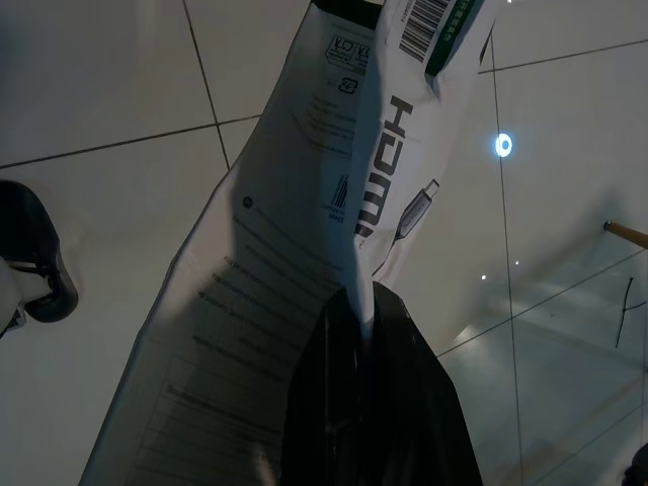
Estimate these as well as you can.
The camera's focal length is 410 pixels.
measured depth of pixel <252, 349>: 11.0 centimeters.
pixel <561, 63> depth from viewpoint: 91.3 centimeters.
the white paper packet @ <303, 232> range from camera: 12.0 centimeters.
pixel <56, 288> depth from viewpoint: 55.2 centimeters.
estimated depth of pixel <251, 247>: 11.4 centimeters.
